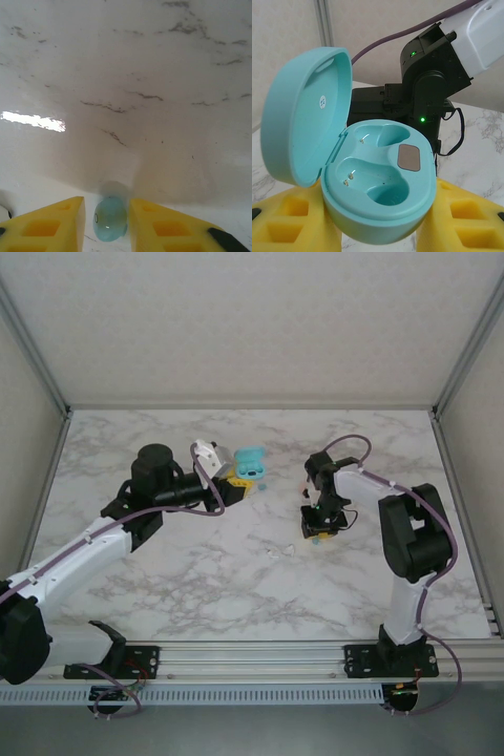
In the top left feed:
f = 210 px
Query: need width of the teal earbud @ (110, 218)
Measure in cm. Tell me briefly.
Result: That'd be about 1.5 cm.
